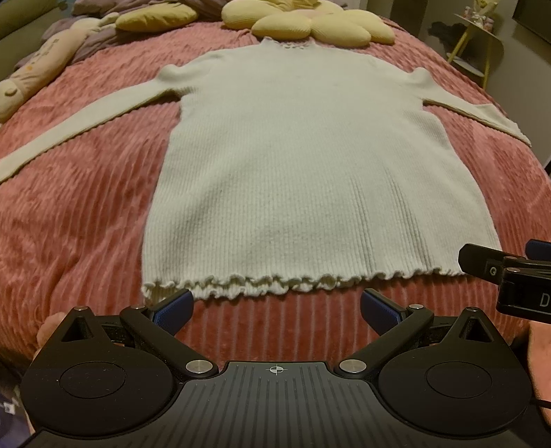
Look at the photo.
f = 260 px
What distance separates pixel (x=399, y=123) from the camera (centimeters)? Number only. 32.7
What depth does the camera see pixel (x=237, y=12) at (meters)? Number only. 0.564
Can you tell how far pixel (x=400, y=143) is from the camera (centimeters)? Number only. 29.9
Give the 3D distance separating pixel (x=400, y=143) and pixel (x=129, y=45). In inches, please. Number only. 33.6
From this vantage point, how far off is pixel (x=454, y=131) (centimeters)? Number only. 34.0
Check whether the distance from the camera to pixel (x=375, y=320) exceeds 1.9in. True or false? true
